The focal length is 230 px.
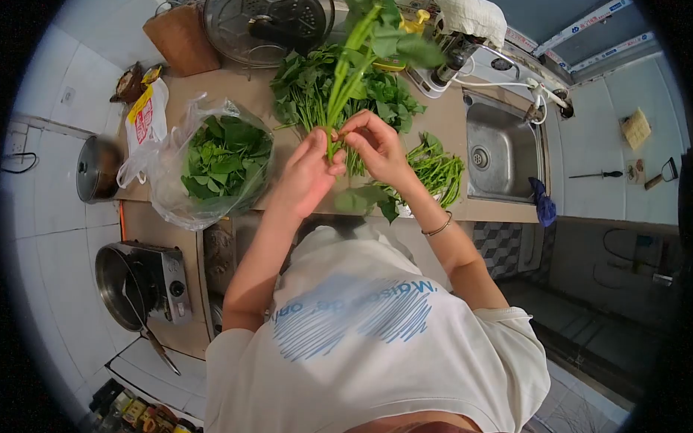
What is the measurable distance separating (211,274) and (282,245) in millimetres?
919

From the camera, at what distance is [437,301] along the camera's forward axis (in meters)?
0.22

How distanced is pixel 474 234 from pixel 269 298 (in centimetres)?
157.7

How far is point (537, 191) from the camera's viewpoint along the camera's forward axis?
651mm

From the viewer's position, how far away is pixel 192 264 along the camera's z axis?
696 mm

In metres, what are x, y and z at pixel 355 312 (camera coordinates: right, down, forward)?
(0.009, 0.099, 0.219)

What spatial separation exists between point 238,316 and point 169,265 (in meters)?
0.55

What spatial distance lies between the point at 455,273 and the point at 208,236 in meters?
1.09

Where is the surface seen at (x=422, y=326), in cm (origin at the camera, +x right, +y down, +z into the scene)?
(7.4, 10.8, 19.8)

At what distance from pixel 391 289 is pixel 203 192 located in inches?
16.97

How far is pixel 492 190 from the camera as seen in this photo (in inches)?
31.67

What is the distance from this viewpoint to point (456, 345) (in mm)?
177

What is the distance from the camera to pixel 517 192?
2.561 ft

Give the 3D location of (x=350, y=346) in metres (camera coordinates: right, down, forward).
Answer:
(0.004, 0.122, 0.190)

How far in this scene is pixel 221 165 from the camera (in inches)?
17.34

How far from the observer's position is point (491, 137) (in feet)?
2.62

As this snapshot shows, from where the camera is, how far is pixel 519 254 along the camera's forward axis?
1712mm

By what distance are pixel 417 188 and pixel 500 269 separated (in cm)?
195.3
